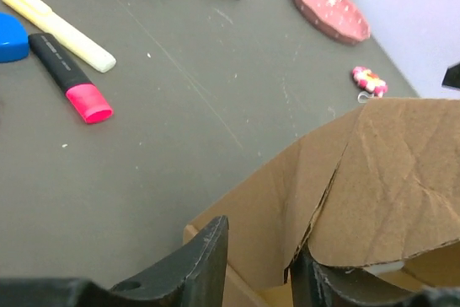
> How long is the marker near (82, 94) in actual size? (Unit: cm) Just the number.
10.4
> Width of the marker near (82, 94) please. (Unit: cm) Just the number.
2.5
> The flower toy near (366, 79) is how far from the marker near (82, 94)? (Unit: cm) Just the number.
46.8
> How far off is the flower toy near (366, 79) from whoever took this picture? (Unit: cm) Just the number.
58.1
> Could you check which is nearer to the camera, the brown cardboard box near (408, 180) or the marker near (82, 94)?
brown cardboard box
